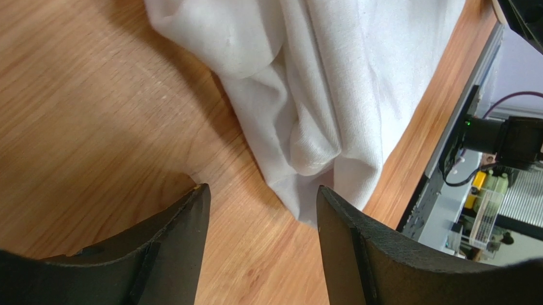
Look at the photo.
What is the depth value of the point at 65,132? 99 mm.
I want to know how far the point at 420,32 is from the camera. 199 mm.
which is deeper the point at 450,149 or the point at 166,44 The point at 450,149.
How much distance separates the camera from the point at 529,83? 706 mm.
how far between the point at 65,132 and the point at 450,149 616 mm.
